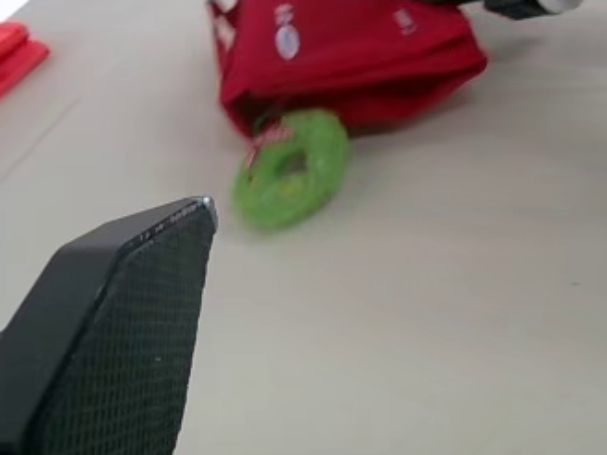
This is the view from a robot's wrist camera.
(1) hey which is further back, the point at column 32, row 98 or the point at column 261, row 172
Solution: point at column 32, row 98
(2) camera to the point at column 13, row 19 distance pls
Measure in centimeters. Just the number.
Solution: 75.4
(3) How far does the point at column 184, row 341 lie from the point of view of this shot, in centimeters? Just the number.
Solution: 9.4
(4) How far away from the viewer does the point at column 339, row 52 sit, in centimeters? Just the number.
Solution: 42.3
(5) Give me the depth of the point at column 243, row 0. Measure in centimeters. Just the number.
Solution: 48.9
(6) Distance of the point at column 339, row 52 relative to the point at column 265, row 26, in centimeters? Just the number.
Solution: 5.8
